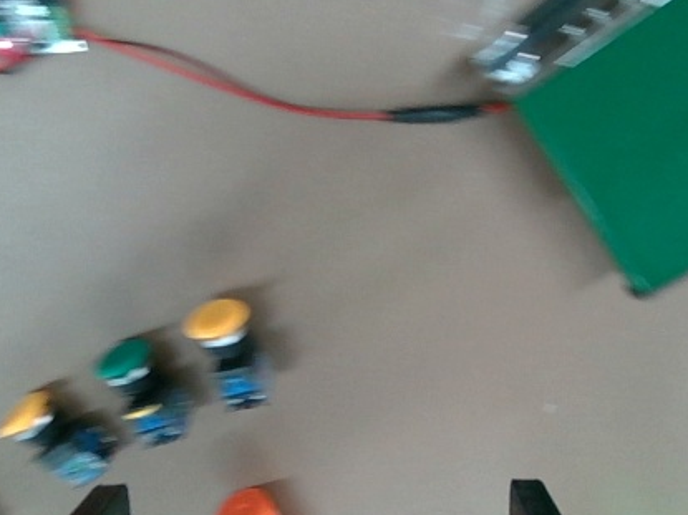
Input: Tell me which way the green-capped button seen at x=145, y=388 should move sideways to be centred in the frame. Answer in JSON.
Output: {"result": "right"}
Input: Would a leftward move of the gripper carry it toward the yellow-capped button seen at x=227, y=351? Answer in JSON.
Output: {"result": true}
